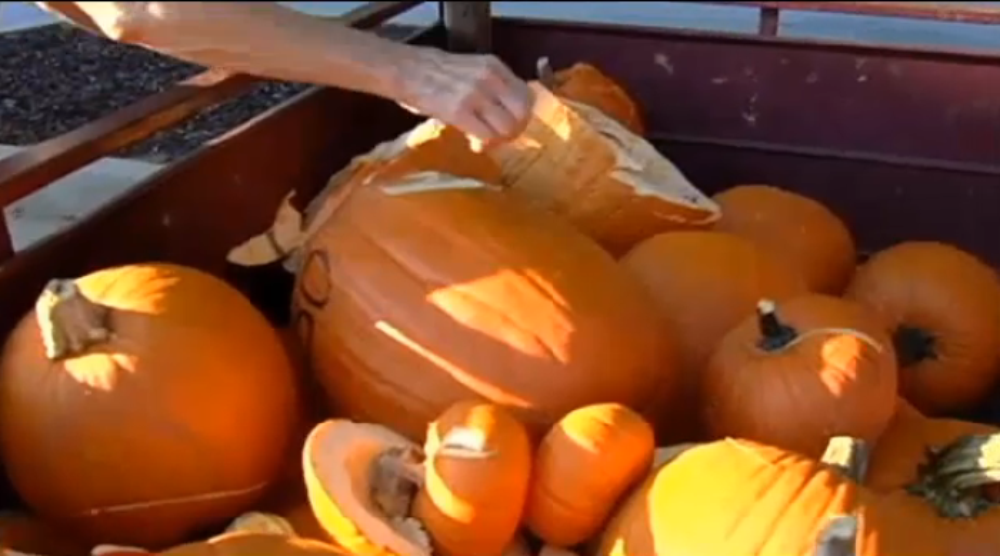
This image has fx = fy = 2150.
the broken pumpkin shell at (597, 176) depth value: 229.6 centimetres
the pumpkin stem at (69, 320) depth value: 185.9 centimetres
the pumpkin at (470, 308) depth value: 197.8 centimetres
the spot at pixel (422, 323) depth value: 198.3 centimetres
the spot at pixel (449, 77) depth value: 180.0 centimetres
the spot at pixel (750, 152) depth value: 263.6 centimetres
